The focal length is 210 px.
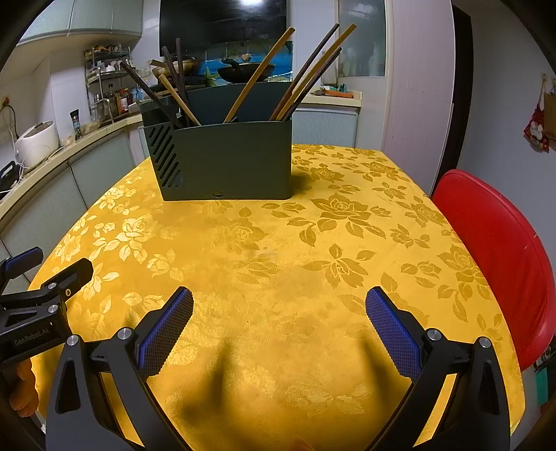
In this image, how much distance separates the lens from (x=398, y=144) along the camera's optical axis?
0.668m

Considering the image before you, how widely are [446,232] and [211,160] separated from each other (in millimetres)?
354

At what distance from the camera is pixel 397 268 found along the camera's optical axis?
0.657ft

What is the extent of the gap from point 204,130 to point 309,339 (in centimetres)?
25.8

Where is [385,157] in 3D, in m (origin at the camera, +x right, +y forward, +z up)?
(0.276, 0.475, 0.187)

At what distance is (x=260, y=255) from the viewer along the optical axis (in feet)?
0.728

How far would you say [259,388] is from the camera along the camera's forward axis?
11.9 centimetres

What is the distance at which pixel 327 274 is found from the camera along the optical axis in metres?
0.200

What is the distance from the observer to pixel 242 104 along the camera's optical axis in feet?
0.841

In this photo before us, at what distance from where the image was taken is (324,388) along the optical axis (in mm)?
117

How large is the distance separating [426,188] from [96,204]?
1.140 metres

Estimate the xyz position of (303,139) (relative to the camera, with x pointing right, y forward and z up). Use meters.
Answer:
(0.121, 0.938, 0.426)

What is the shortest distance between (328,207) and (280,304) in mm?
165

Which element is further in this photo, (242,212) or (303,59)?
(303,59)

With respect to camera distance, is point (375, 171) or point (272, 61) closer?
point (375, 171)

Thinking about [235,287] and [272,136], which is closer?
[235,287]

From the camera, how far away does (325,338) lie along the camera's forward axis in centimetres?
14.9

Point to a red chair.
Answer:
(493, 250)
